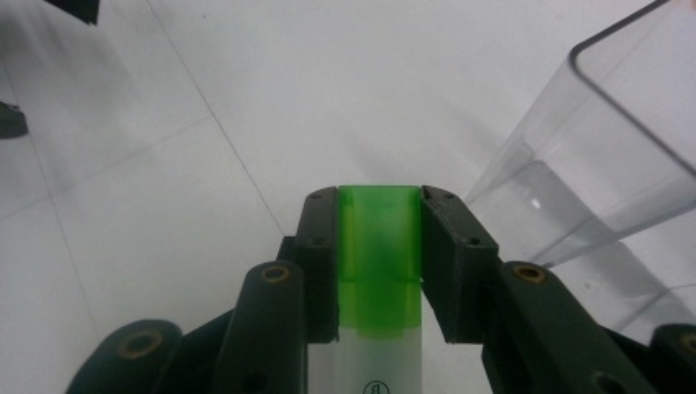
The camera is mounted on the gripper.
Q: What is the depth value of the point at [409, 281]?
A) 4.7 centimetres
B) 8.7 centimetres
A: B)
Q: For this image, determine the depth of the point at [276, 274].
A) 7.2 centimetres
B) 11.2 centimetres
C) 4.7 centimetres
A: A)
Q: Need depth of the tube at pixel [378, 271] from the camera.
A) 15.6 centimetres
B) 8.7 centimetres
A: B)
